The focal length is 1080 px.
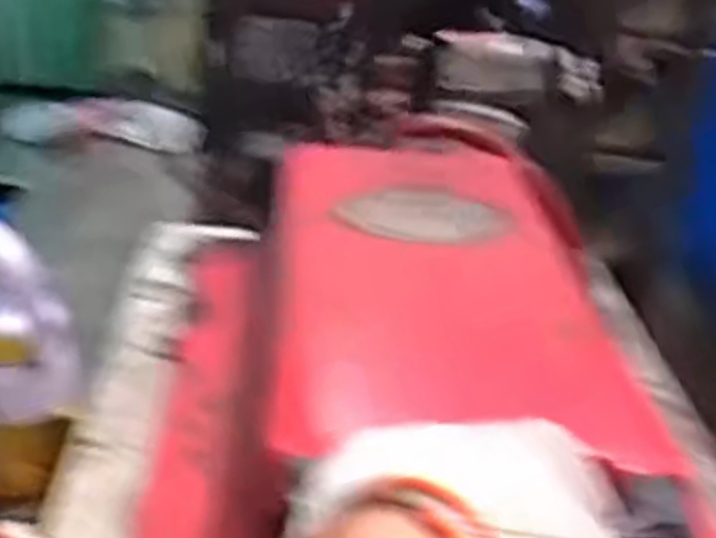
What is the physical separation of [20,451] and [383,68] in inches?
31.56

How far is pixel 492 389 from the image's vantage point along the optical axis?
0.603 metres

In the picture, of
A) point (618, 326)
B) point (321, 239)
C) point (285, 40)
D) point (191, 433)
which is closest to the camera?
point (191, 433)

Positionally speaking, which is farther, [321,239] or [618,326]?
[618,326]

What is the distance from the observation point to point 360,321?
65.0cm

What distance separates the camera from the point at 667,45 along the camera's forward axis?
8.253 ft

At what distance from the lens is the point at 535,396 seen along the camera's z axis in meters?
0.588

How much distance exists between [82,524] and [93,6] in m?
1.512

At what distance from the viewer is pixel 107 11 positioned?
1.939 metres

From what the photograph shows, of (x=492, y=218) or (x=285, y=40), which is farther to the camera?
(x=285, y=40)

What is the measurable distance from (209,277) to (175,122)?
845 mm

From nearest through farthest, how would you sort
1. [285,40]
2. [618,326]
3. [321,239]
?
1. [321,239]
2. [618,326]
3. [285,40]

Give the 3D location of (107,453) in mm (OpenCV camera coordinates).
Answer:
(-149, 110, 632)

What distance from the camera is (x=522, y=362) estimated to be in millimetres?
601

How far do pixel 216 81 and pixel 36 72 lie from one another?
0.412 meters

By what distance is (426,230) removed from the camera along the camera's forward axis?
0.659m

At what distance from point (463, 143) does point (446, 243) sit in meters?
0.172

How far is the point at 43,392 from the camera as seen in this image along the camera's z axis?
2.578 feet

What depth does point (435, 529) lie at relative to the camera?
0.300 m

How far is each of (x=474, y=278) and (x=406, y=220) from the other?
55 mm

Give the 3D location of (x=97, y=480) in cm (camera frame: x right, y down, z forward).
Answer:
(-15.1, 12.2, 61.1)

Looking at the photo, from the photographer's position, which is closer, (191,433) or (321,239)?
(191,433)

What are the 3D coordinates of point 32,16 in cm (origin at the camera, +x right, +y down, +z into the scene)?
(-59.4, -46.0, 197.9)
